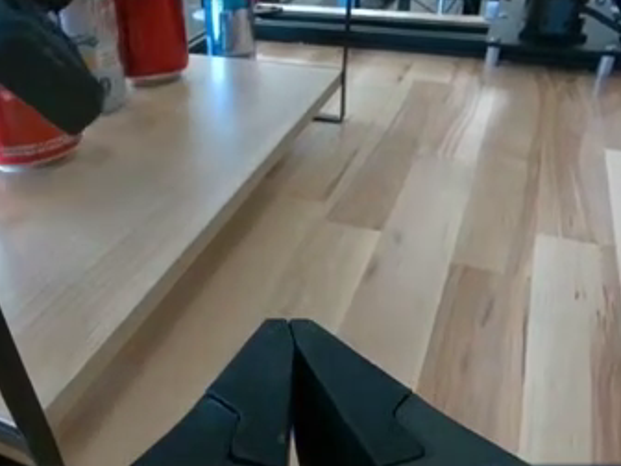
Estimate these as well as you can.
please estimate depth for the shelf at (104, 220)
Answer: 30.6cm
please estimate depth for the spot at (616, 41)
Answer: 64.7cm
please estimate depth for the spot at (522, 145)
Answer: 49.6cm
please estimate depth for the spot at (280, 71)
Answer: 51.2cm
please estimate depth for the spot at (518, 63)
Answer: 66.9cm
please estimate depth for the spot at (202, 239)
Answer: 30.5cm
